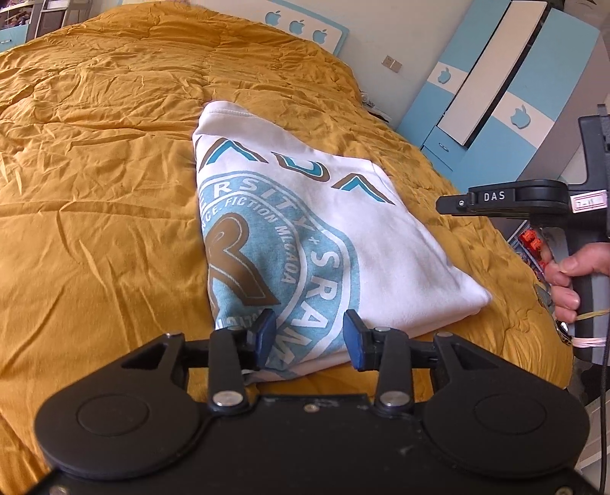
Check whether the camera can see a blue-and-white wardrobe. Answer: yep
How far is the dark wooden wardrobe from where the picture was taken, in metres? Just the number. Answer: not in the image
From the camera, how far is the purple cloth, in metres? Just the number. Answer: purple cloth not found
